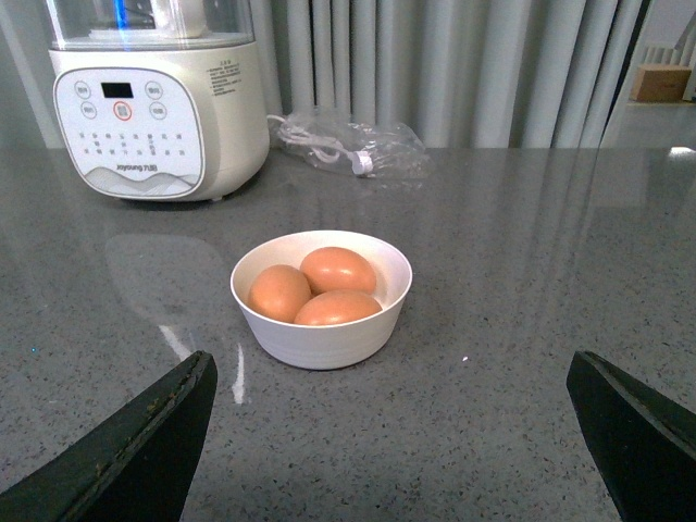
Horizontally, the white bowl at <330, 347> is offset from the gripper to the left.
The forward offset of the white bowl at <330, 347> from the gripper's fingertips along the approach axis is 11.9 cm.
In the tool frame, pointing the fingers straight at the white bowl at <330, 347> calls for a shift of 1.9 cm left and 9.7 cm down.
